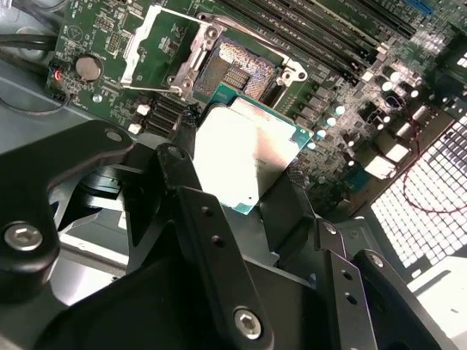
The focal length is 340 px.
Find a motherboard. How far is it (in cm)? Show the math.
Location: (334, 53)
Endpoints: (52, 92), (430, 92)
Size in the image = 430 - 52 = 378 px
True size ≈ 32.5 cm
Distance = focal length · true size / size in the image = 340 · 32.5 / 378 = 29.2 cm
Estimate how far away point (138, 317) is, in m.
0.064
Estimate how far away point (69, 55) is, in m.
0.281
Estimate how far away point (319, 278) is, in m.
0.095
